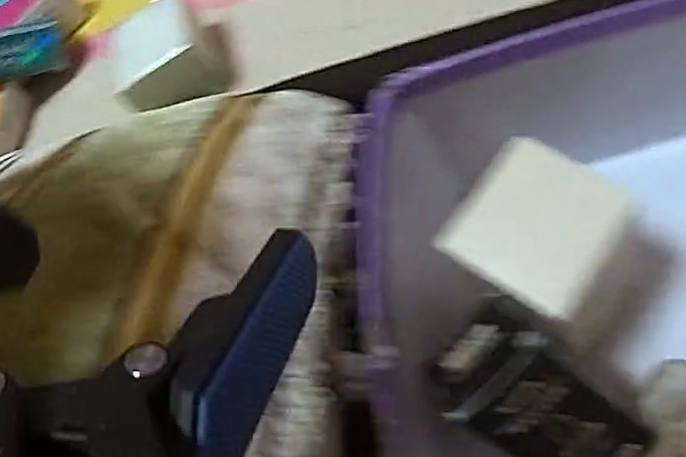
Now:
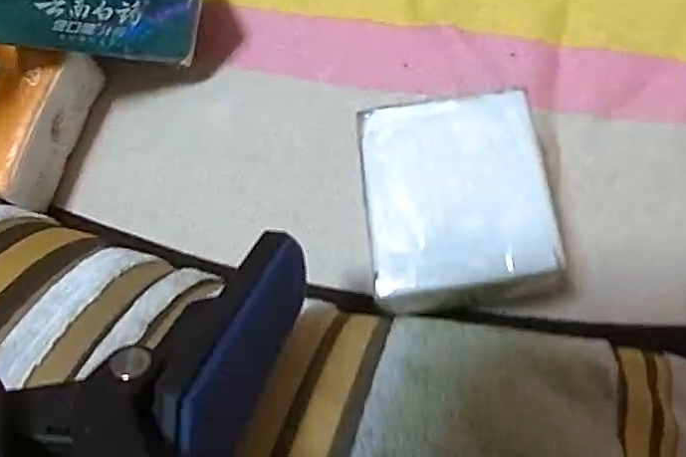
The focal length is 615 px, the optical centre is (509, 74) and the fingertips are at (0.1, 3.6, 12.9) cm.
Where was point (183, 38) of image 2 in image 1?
[55, 52]
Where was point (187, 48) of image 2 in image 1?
[60, 59]
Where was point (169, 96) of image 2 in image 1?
[61, 91]
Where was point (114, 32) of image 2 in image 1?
[22, 59]
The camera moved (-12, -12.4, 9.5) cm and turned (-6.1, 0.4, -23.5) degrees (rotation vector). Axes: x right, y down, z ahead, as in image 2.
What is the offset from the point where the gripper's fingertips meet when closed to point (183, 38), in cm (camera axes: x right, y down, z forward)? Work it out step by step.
In image 1: (55, 52)
Lens distortion: too large to triangulate
Estimated depth ≈ 16.0 cm
Right of the camera ≈ -9.4 cm
Down from the camera ≈ -1.0 cm
From the fingertips = (right, down, depth) - fingertips = (-9.4, -1.0, 16.0) - (0.1, 3.6, 12.9) = (-9.5, -4.6, 3.1) cm
Between the fingers? no
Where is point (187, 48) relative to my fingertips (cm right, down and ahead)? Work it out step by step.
In image 1: (60, 59)
Lens distortion: too large to triangulate
Estimated depth ≈ 16.2 cm
Right of the camera ≈ -9.4 cm
Down from the camera ≈ -0.8 cm
From the fingertips = (right, down, depth) - fingertips = (-9.4, -0.8, 16.2) - (0.1, 3.6, 12.9) = (-9.5, -4.4, 3.3) cm
Between the fingers? no
